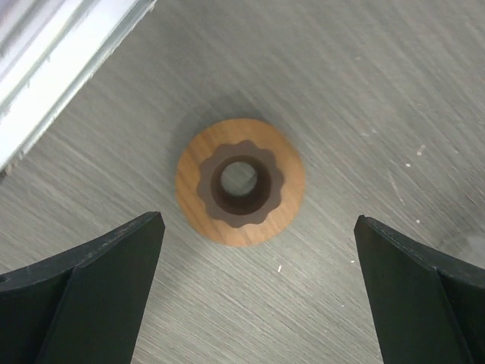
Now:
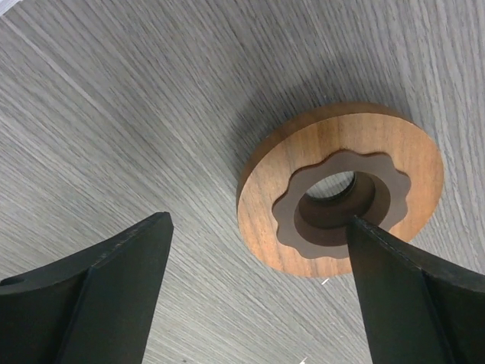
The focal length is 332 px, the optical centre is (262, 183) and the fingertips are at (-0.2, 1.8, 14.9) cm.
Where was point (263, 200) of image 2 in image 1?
[189, 188]
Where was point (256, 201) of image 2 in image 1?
[185, 189]
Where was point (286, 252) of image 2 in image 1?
[219, 225]
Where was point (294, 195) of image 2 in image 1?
[206, 179]
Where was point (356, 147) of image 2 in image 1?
[230, 141]
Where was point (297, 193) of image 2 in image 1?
[207, 177]
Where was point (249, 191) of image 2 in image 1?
[178, 182]
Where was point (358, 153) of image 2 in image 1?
[233, 144]
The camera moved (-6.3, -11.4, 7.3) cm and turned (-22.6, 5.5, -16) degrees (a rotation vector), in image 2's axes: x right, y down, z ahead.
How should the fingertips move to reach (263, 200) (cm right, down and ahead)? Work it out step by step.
Same point in image 1: (189, 188)
Lens distortion: small
With the camera's turn undone = (189, 188) rotated by (22.6, -5.5, 16) degrees = (168, 22)
Parallax in y = 22 − 200 = -178 px
Pixels from centre = 22 − 183 = -161 px
Depth = (focal length × move down − pixels from centre × move ahead) ÷ parallax = (332 × (-11.4) − (-161) × 7.3) ÷ (-178) = (-3784.8 − (-1175.3)) ÷ (-178) = -2609.5 ÷ (-178) = 14.7 cm
Right of the camera = (x − centre x) × depth ÷ focal length = (263 − 262) × 14.7 ÷ 332 = 0.0 cm
Down from the camera = (y − centre y) × depth ÷ focal length = (200 − 183) × 14.7 ÷ 332 = 0.8 cm
From the fingertips = (right, down, depth) − fingertips = (0.0, 0.8, 14.7) − (-0.2, 1.8, 14.9) = (0.2, -1.0, -0.2) cm
Between the fingers? maybe
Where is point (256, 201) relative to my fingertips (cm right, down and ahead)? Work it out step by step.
Same point in image 1: (185, 189)
Lens distortion: small
With the camera's turn undone = (185, 189) rotated by (22.6, -5.5, 16) degrees = (163, 22)
Parallax in y = 22 − 201 = -179 px
Pixels from centre = 22 − 183 = -161 px
Depth = (focal length × move down − pixels from centre × move ahead) ÷ parallax = (332 × (-11.4) − (-161) × 7.3) ÷ (-179) = (-3784.8 − (-1175.3)) ÷ (-179) = -2609.5 ÷ (-179) = 14.6 cm
Right of the camera = (x − centre x) × depth ÷ focal length = (256 − 262) × 14.6 ÷ 332 = -0.3 cm
Down from the camera = (y − centre y) × depth ÷ focal length = (201 − 183) × 14.6 ÷ 332 = 0.8 cm
From the fingertips = (right, down, depth) − fingertips = (-0.3, 0.8, 14.6) − (-0.2, 1.8, 14.9) = (-0.1, -1.0, -0.3) cm
Between the fingers? yes
